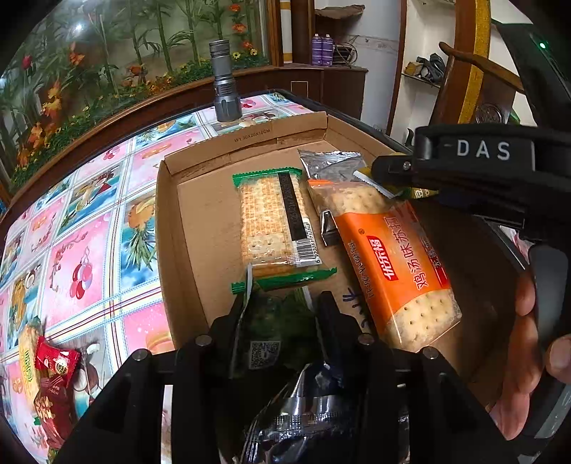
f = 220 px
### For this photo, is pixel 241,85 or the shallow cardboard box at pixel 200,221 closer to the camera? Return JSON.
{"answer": "shallow cardboard box at pixel 200,221"}

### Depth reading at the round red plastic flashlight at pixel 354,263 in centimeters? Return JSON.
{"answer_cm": null}

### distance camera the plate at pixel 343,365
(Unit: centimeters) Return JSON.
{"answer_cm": null}

